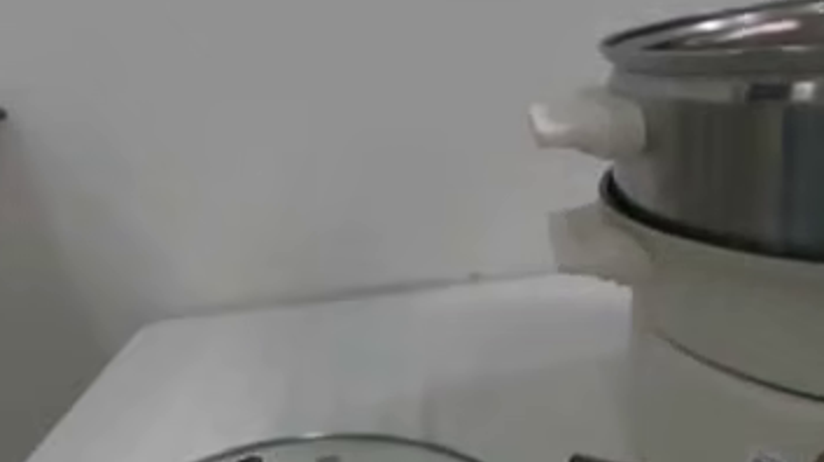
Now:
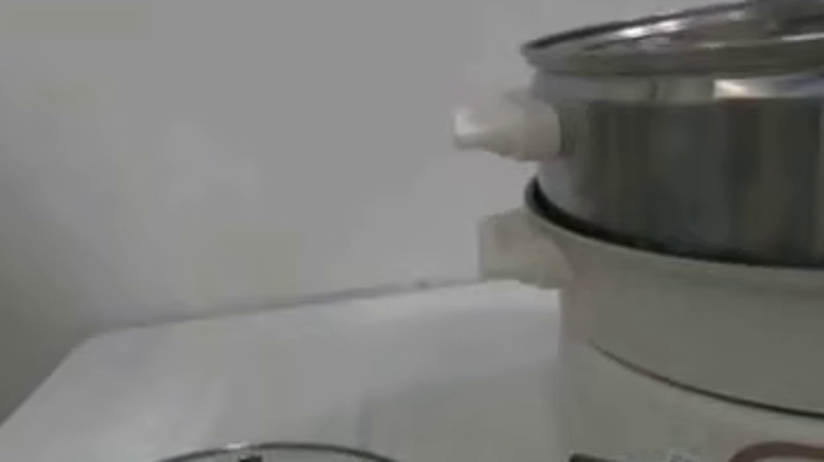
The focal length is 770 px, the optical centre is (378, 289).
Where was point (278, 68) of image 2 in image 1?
[335, 60]
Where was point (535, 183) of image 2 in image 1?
[609, 177]
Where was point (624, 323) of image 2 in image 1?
[703, 320]
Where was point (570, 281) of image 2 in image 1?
[649, 277]
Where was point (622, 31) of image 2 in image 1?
[700, 24]
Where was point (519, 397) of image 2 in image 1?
[582, 390]
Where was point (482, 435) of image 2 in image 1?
[546, 427]
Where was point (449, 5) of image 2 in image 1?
out of view
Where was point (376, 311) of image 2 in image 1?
[432, 302]
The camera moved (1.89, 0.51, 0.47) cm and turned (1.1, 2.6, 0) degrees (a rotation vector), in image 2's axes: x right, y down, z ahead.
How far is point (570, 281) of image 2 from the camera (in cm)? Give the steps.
In image 1: (649, 277)
Lens distortion: small
Corrected for the turn = (649, 277) rotated by (-1.1, -2.6, 0) degrees = (610, 292)
Parallax in x = 610 - 570 = 40 px
Pixels from centre = 610 - 378 = 232 px
Depth = (focal length · move right - pixels from centre · move ahead) / parallax = (770 · 1.89 - 232 · 0.47) / 40 = (1455.3 - 109.04) / 40 = 1346.26 / 40 = 33.7 cm
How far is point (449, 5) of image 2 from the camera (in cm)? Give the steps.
In image 1: out of view, so can't triangulate
Depth ≈ 63.2 cm
